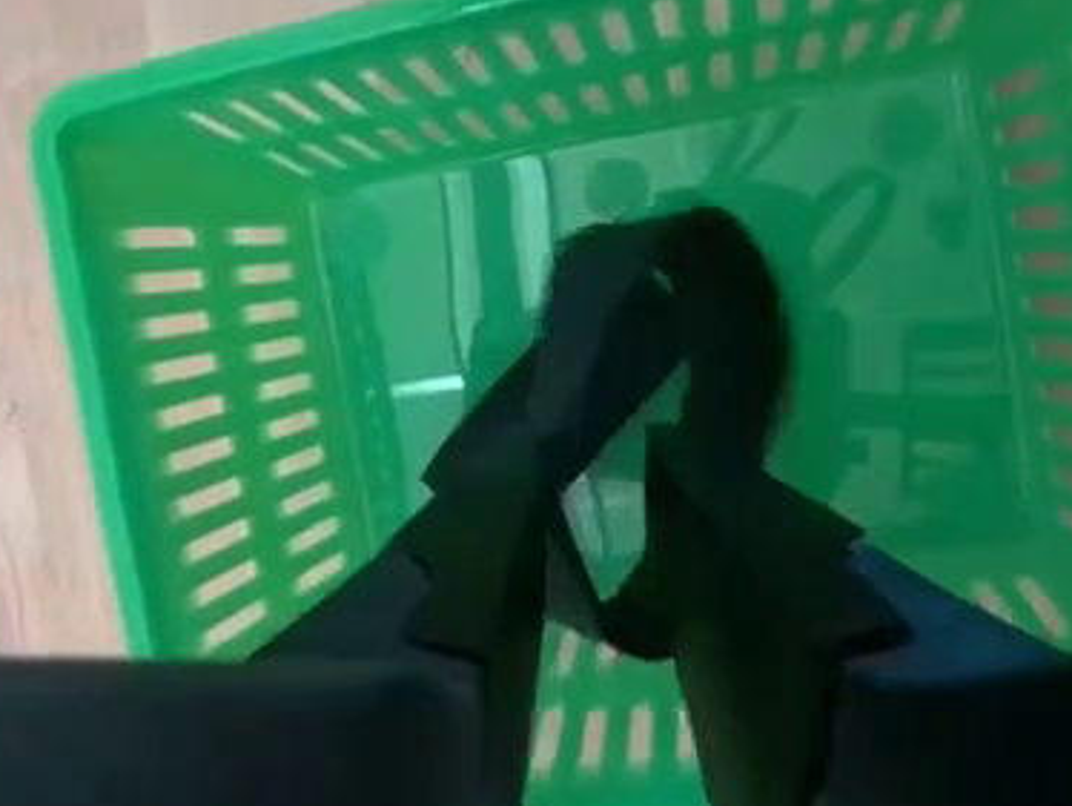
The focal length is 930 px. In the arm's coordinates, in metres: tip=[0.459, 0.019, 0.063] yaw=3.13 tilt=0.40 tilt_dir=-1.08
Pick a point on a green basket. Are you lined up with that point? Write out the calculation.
Green basket: pixel (924, 64)
Going straight down, the gripper lands at: (629, 438)
Gap right in the picture ≈ 0.048 m
Gap up in the picture ≈ 0.062 m
Picture right, in the arm's axes = (cos(yaw), sin(yaw)) = (cos(3.13), sin(3.13)) = (-1.000, 0.012)
Picture up, in the arm's axes = (-sin(yaw), cos(yaw)) = (-0.012, -1.000)
Move = gap right × picture right + gap up × picture up = 0.048 × (-1.000, 0.012) + 0.062 × (-0.012, -1.000) = (-0.049, -0.061) m
Target = tip + move = (0.459, 0.019) + (-0.049, -0.061) = (0.410, -0.042) m
Length of the move = √((-0.049)² + (-0.061)²) = 0.078 m
Lined up (within 0.02 m)? 0.078 ≥ 0.02, so no
